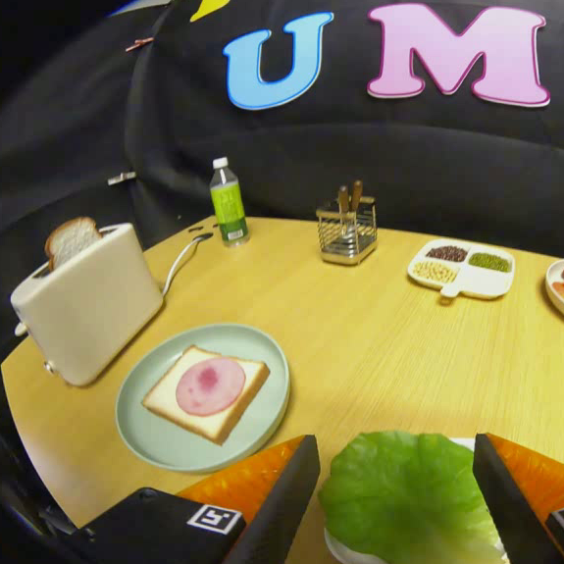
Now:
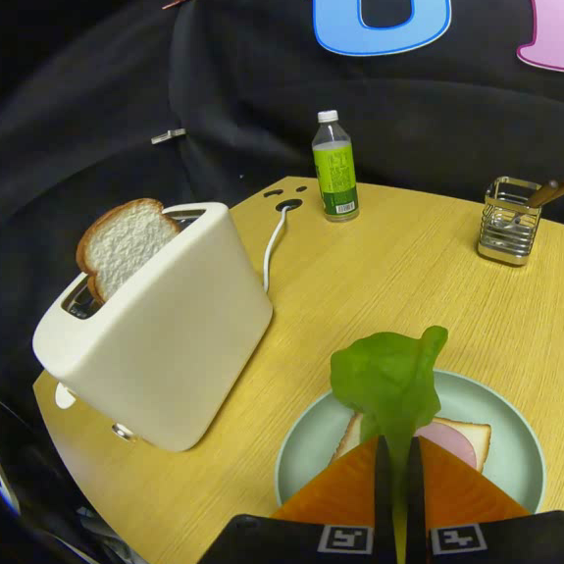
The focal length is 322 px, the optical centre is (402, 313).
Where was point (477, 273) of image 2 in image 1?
[315, 272]
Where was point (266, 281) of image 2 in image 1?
[165, 287]
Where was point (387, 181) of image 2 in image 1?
[278, 215]
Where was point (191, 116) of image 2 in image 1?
[141, 160]
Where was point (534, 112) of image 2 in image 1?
[385, 139]
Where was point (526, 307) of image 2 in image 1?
[343, 293]
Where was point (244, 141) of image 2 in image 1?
[179, 185]
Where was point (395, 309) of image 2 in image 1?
[242, 300]
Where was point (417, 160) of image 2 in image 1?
[301, 194]
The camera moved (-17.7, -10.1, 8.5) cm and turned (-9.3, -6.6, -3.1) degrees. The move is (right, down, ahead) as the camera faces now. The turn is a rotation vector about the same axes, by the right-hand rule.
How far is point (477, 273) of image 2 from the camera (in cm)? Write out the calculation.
In image 1: (315, 272)
Lens distortion: too large to triangulate
Depth by eye ≈ 41.5 cm
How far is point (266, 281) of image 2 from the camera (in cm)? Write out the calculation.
In image 1: (165, 287)
Lens distortion: too large to triangulate
Depth by eye ≈ 39.5 cm
